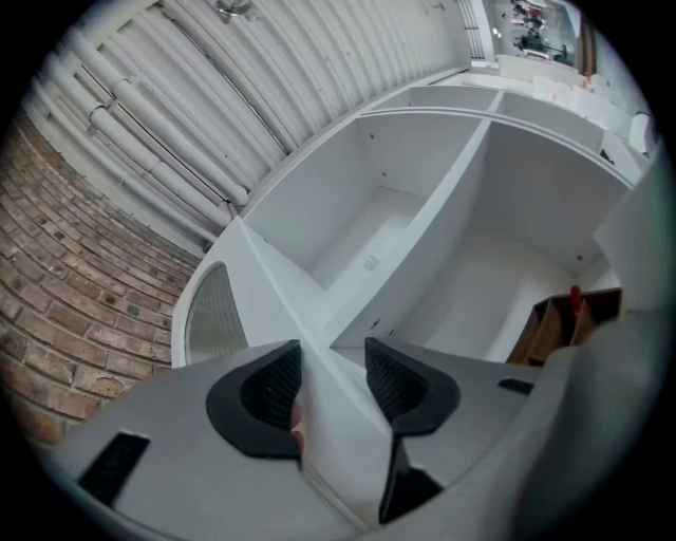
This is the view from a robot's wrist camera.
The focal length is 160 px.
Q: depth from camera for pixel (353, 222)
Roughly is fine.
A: Roughly 20 inches
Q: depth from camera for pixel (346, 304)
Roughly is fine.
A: Roughly 5 inches
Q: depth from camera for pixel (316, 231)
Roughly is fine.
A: Roughly 18 inches
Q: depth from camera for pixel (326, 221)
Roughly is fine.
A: Roughly 18 inches
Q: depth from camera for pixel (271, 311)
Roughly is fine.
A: Roughly 5 inches
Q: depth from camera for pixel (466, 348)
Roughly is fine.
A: Roughly 9 inches
